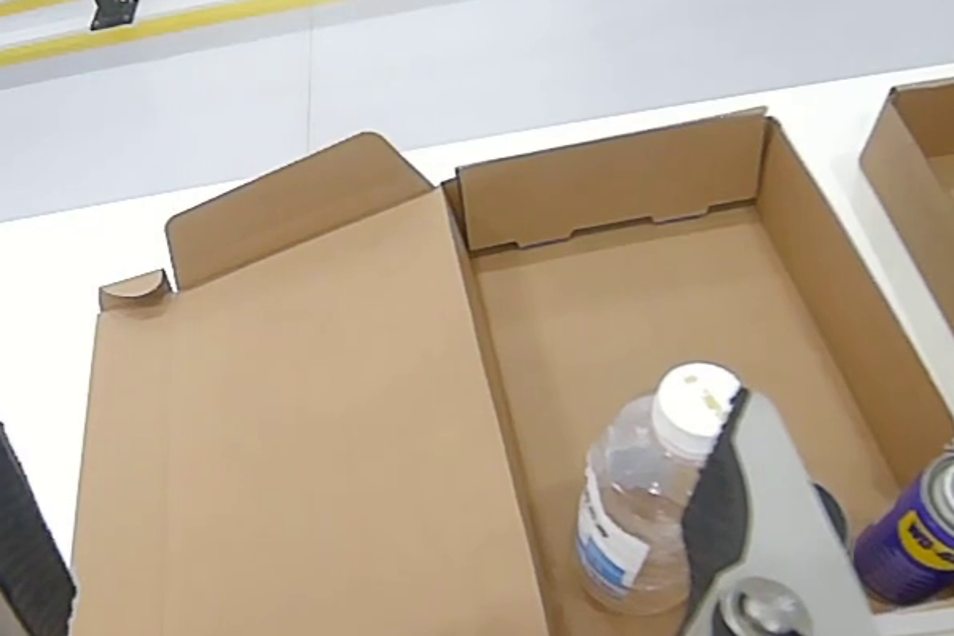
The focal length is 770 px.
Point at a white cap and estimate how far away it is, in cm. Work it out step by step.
Position in the image: (693, 404)
Endpoints: (671, 453), (707, 364)
Span in pixels = sqrt((707 - 671)**2 + (453 - 364)**2) = 96 px
Real span ~ 3.4 cm
Depth = focal length * real span / span in pixels = 770 * 3.4 / 96 = 27.3 cm
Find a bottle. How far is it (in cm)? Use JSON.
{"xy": [644, 467], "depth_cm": 29.4}
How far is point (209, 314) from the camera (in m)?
0.528
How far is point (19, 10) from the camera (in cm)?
237.2
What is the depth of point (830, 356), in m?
0.459
